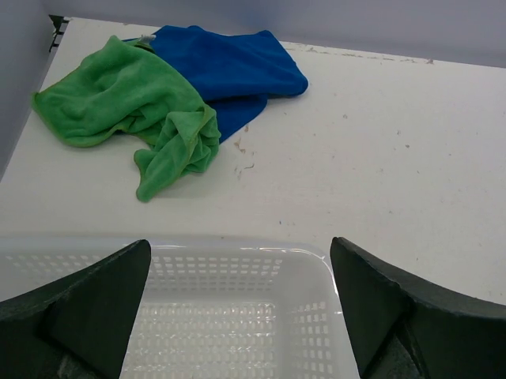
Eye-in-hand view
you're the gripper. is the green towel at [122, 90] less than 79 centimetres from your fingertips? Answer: Yes.
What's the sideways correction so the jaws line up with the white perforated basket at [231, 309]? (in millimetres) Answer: About 22 millimetres left.
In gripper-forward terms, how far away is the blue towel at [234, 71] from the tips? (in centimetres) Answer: 36.7 centimetres or so.
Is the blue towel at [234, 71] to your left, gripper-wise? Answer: Yes.
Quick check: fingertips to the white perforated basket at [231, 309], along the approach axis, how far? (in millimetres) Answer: Around 53 millimetres to go.
